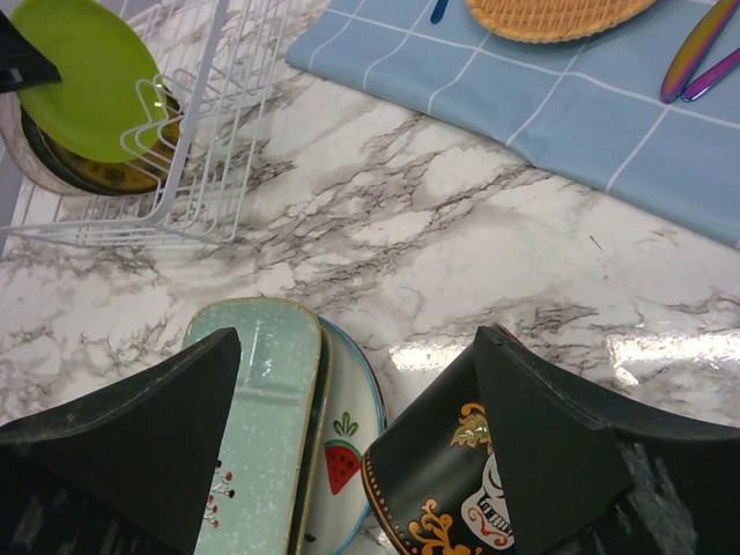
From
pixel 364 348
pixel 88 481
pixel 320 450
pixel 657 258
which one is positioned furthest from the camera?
pixel 364 348

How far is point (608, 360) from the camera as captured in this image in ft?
0.946

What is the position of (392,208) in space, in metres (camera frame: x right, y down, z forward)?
(0.017, -0.061, 0.393)

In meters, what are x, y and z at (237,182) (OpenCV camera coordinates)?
(-0.147, -0.106, 0.491)

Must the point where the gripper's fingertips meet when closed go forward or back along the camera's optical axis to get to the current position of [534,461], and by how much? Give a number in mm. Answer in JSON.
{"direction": "back", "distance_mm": 55}

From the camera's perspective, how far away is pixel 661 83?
0.314 metres

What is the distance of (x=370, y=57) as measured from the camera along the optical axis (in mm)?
440

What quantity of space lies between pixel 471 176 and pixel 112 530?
13.42 inches

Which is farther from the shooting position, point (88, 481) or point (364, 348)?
point (364, 348)

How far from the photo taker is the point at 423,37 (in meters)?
0.428

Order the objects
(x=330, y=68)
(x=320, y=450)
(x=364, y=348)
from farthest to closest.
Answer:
(x=330, y=68), (x=364, y=348), (x=320, y=450)

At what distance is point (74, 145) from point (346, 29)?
297 mm

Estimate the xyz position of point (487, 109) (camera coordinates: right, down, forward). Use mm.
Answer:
(92, -138, 365)

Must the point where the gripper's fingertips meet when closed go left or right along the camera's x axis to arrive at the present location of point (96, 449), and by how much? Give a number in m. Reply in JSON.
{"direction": "left", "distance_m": 0.038}

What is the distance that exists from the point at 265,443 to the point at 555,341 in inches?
8.59

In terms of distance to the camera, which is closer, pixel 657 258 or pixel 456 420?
pixel 456 420

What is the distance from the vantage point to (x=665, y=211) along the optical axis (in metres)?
0.292

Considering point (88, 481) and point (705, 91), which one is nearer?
point (88, 481)

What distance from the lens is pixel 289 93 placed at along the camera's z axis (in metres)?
0.494

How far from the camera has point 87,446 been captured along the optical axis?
7.0 cm

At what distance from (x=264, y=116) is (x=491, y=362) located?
0.455 meters

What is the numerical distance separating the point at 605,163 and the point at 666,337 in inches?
4.90

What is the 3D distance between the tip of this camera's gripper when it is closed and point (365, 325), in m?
0.226

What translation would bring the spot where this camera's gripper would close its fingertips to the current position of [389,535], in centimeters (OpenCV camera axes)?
(1.4, 10.5, 7.0)

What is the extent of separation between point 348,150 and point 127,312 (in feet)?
1.033

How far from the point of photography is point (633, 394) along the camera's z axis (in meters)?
0.277

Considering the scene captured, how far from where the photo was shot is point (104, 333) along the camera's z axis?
525 mm
